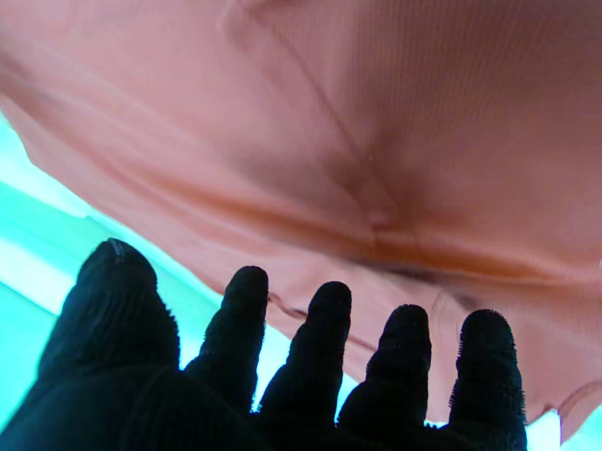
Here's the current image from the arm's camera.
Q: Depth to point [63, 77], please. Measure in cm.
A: 23.4 cm
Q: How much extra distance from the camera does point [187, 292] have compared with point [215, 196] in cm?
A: 25.8 cm
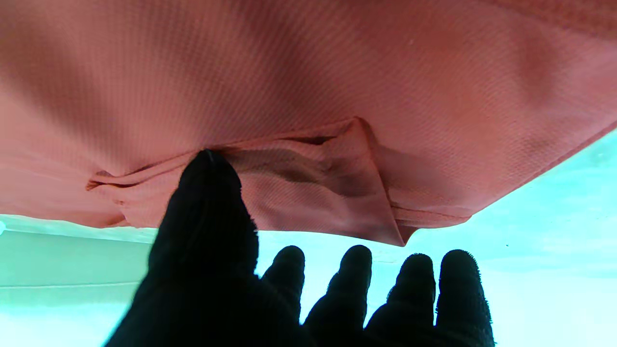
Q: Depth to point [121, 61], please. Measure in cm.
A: 7.3 cm
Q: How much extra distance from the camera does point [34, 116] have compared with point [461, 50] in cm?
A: 2.3 cm
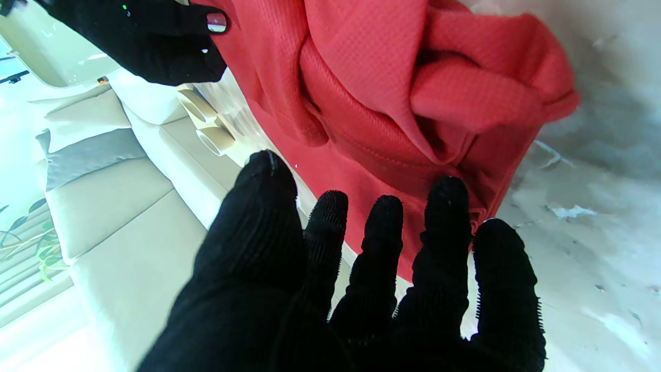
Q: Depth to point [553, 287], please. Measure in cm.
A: 13.3 cm
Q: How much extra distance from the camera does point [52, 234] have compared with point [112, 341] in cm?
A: 10.6 cm
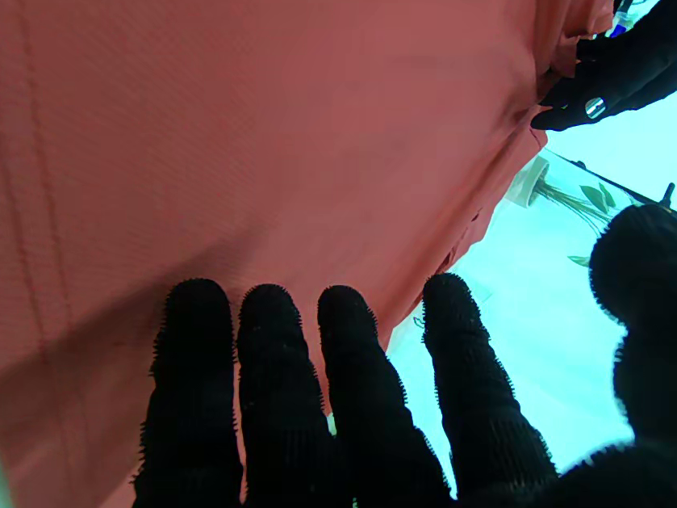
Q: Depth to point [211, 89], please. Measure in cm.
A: 11.3 cm
